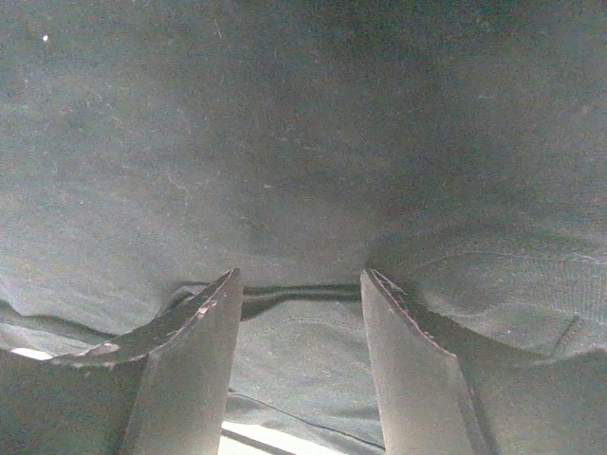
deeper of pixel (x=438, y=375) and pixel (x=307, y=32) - Pixel (x=307, y=32)
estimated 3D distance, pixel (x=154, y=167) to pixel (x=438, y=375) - 0.127 m
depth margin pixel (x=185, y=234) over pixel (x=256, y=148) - 0.051 m
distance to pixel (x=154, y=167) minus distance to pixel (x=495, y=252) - 0.031 m
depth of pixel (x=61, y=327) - 0.354 m
